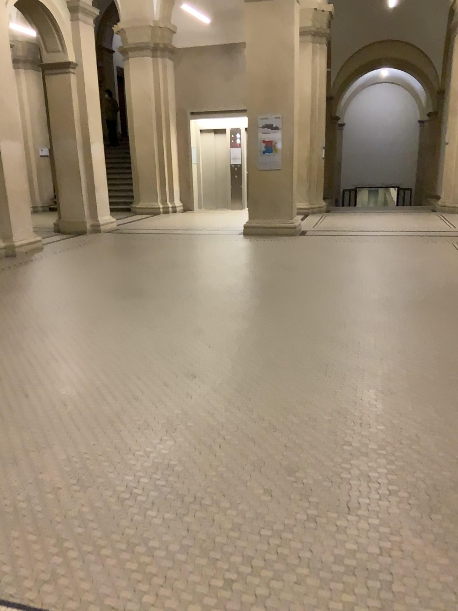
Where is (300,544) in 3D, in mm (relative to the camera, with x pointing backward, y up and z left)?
(-1882, -909, -269)

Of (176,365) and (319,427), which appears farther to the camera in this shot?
(176,365)

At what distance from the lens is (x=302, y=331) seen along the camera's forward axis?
413cm

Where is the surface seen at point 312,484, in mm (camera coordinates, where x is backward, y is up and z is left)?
(-2225, -813, -370)

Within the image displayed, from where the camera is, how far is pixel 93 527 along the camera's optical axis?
78.5 inches

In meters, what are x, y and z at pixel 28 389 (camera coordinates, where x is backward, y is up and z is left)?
(-3.22, -0.57, 1.27)

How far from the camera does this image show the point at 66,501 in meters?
2.16

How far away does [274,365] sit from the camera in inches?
138

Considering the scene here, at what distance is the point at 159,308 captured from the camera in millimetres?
4852

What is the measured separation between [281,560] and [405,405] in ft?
4.62

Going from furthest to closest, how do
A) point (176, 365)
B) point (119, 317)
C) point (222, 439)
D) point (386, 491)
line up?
point (119, 317), point (176, 365), point (222, 439), point (386, 491)

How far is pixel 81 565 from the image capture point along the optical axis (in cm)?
181

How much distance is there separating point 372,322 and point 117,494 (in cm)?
278

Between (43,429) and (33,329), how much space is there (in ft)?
5.85

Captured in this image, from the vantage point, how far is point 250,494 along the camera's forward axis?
7.13ft

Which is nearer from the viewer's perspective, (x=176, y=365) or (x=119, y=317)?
(x=176, y=365)

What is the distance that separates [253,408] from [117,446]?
0.80 metres

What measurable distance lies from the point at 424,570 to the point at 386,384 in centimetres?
151

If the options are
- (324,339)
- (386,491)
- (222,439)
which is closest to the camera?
(386,491)

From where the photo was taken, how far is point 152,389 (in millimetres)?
3189

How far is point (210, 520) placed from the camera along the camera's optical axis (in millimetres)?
2021

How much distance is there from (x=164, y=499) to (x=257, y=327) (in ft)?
7.39
